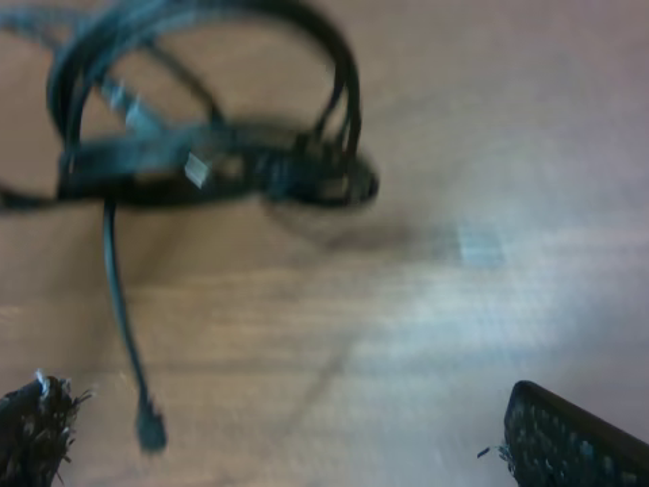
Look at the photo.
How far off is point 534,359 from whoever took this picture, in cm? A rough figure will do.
roughly 28 cm
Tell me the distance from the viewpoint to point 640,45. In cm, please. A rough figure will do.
roughly 29 cm
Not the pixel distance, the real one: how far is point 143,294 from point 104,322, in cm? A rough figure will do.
roughly 6 cm
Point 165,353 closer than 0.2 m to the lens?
no
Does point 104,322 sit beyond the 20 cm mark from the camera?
yes
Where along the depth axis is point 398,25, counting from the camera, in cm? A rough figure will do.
roughly 36 cm
